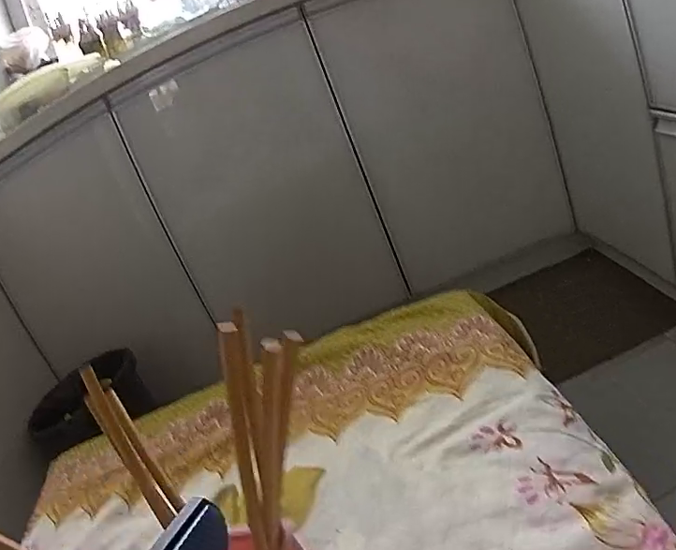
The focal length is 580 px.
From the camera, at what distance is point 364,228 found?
117.2 centimetres

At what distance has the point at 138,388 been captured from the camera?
1.02m

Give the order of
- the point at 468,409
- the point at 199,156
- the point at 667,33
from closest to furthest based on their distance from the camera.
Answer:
the point at 468,409 < the point at 667,33 < the point at 199,156

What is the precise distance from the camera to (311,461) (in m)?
0.51

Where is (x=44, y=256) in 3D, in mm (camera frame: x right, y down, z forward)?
(-621, -55, 1103)

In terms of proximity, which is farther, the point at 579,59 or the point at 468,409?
the point at 579,59

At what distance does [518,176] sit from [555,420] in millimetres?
838

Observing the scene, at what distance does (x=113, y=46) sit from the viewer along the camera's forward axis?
1.49 m

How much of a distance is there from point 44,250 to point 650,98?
3.746 feet

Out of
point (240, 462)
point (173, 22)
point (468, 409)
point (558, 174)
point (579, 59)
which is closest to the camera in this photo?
point (240, 462)

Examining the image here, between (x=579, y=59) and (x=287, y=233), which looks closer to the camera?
(x=579, y=59)

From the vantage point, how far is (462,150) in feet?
3.73

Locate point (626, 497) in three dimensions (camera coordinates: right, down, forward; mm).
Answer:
(191, 149, 332)

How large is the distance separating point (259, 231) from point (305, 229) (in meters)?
0.09

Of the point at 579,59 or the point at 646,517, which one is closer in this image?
the point at 646,517

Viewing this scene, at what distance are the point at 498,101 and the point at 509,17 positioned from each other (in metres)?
0.18

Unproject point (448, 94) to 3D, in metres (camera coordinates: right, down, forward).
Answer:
(0.206, -0.362, 1.094)

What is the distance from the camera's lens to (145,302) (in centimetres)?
116.3

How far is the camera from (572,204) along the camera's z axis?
3.953 feet

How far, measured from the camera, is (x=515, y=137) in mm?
1140

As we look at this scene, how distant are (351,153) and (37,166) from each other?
0.64m

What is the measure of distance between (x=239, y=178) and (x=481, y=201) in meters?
0.50

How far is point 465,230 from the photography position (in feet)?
3.95
